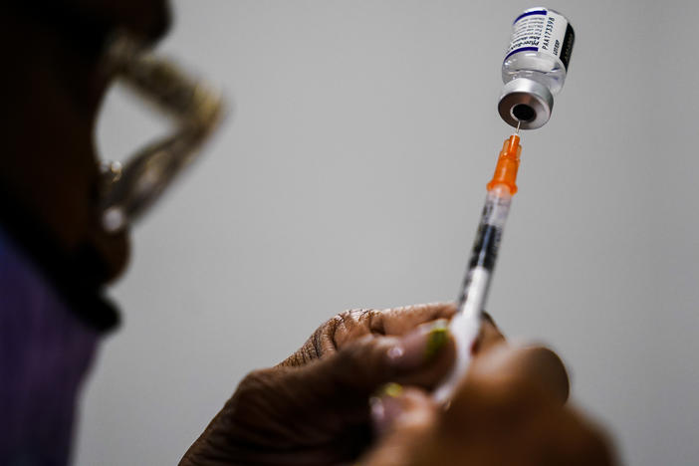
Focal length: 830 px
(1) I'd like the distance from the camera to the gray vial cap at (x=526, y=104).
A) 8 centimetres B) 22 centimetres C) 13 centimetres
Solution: B)
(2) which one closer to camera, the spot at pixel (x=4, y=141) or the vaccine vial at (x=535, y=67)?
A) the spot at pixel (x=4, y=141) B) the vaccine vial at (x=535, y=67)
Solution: A)
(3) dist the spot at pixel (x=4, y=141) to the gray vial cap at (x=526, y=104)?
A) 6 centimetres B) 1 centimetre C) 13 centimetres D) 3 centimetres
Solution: C)
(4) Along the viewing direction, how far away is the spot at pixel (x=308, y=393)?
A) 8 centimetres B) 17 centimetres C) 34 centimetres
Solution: B)
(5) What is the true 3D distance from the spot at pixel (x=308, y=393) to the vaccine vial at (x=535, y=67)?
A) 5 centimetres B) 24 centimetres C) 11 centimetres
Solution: C)
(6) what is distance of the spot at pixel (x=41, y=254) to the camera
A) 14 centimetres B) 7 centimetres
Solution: A)
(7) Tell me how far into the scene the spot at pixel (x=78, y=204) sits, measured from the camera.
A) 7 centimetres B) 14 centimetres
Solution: B)
